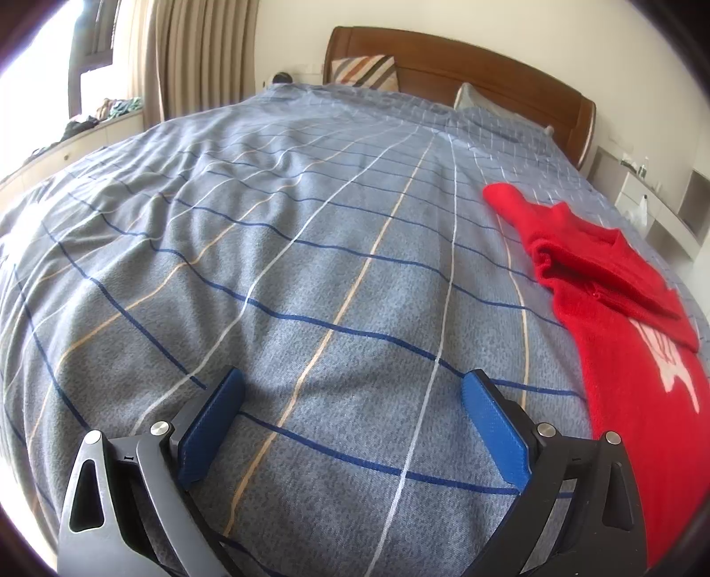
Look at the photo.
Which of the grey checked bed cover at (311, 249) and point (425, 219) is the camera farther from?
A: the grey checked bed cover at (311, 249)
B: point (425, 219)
B
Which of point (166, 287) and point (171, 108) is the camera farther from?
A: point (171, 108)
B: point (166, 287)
A
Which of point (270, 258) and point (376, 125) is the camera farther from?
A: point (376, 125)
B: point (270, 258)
A
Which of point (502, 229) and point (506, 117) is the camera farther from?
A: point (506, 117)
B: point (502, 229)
A
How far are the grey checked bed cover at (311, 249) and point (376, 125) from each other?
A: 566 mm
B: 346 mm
A
